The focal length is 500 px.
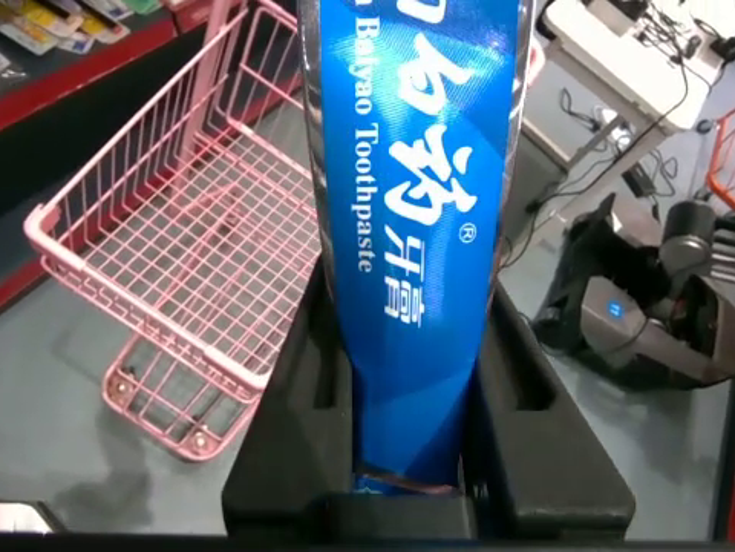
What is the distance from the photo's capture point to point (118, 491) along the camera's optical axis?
1.07m

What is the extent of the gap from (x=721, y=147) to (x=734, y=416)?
136.9cm

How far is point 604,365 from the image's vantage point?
5.373 feet

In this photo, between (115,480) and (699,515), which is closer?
(115,480)

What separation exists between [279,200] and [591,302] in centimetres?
92.8

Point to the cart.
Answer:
(160,230)

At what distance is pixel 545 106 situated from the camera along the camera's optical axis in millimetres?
2129

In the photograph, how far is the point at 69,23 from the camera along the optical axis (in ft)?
2.86

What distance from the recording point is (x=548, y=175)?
6.276 ft

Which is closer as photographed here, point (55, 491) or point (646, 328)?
point (55, 491)

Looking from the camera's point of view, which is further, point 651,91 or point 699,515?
point 699,515

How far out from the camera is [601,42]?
111.1cm

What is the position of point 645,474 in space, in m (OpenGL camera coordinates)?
(0.857, -0.616, -1.587)

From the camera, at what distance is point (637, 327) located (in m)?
1.48

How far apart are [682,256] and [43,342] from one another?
1628 millimetres

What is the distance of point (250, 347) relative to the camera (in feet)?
4.20

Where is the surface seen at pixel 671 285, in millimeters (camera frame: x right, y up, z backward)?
(922, -31, -1565)

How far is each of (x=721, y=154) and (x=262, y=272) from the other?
2.35m

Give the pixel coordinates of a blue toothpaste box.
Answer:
[414,215]
